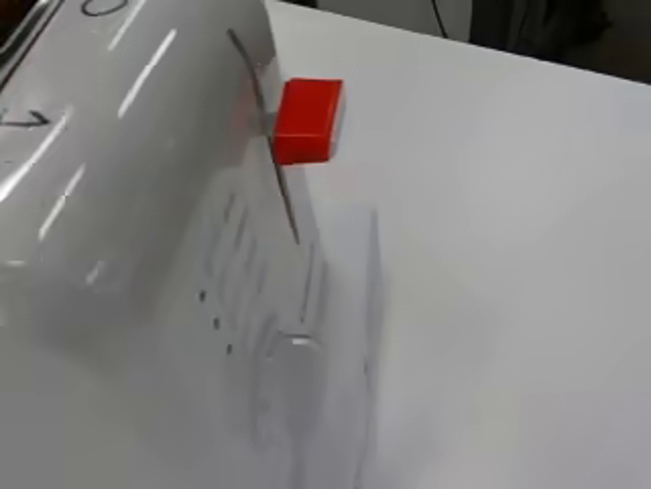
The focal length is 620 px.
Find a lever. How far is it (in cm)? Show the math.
Location: (306, 121)
Edge pixels: (273, 122), (338, 122)
Apparent size = 338 - 273 = 65 px
True size: about 2.2 cm
Distance = focal length * true size / apparent size = 620 * 2.2 / 65 = 21.0 cm
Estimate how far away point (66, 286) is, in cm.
12.6
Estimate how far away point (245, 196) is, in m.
0.20
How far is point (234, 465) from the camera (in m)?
0.19
